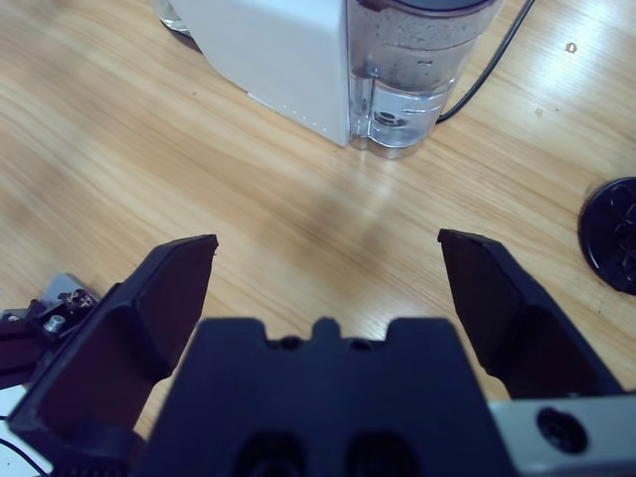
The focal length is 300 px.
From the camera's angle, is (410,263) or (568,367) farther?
(410,263)

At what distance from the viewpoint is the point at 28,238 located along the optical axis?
0.331 m

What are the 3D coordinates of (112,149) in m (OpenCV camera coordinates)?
(-0.242, -0.116, 0.333)

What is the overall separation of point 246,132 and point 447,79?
0.690 ft

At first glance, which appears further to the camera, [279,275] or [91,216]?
[91,216]

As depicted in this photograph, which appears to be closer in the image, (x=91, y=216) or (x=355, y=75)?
(x=355, y=75)

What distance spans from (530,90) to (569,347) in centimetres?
33.1

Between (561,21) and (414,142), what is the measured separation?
8.73 inches

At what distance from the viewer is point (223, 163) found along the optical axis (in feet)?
1.042

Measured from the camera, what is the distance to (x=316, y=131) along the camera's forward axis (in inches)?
11.99

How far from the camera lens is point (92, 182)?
331 millimetres

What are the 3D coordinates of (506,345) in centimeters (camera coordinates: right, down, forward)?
(4.9, 2.5, 8.0)

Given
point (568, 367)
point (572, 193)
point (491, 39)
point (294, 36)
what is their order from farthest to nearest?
point (491, 39)
point (572, 193)
point (294, 36)
point (568, 367)

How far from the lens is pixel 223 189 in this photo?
314mm

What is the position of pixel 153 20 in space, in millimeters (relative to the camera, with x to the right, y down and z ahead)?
(-209, -281, 350)

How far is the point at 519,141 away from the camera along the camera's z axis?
11.37 inches

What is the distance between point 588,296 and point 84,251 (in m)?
0.509

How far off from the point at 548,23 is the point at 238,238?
15.59 inches

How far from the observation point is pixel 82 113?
34.4 cm

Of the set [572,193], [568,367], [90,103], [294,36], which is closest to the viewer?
[568,367]

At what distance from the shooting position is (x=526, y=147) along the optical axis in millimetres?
287

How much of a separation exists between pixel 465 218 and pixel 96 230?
15.31 inches

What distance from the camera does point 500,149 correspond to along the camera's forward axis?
29.0 centimetres
